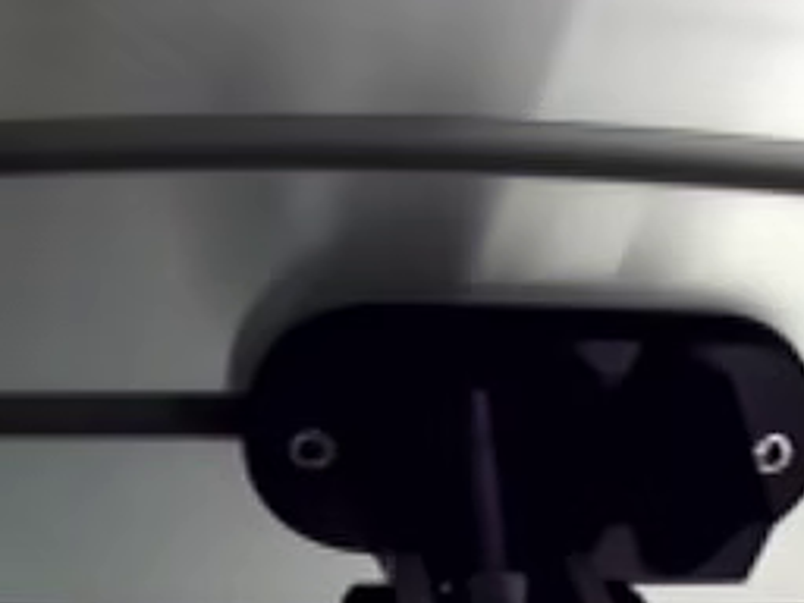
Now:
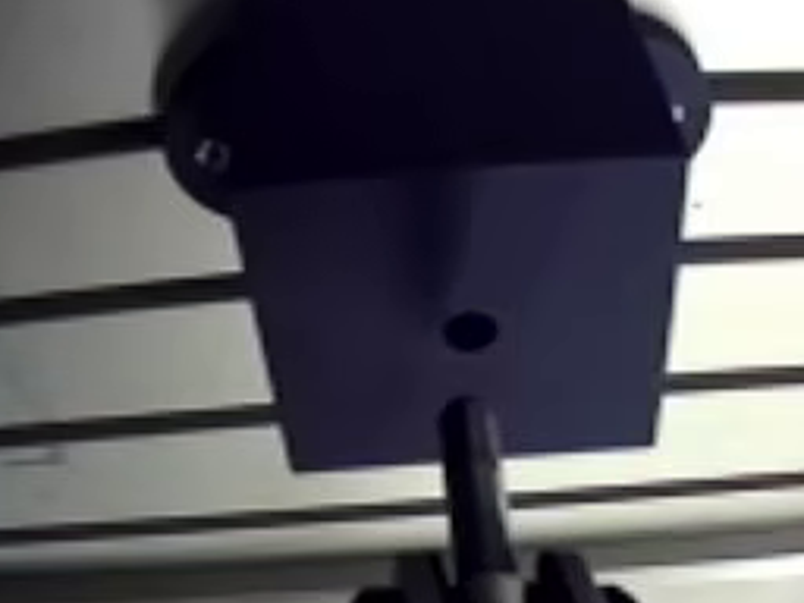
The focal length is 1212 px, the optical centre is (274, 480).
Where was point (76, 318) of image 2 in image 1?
out of view
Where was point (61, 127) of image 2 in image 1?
out of view
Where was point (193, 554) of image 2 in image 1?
out of view
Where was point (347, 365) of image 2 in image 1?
out of view
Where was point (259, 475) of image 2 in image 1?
out of view
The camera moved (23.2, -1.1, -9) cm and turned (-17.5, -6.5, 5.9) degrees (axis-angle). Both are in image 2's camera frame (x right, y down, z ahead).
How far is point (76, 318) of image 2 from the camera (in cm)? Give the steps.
Same point in image 1: out of view, so can't triangulate
Depth by eye ≈ 31.0 cm
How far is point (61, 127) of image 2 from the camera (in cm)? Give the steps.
Same point in image 1: out of view, so can't triangulate
Depth by eye ≈ 26.9 cm
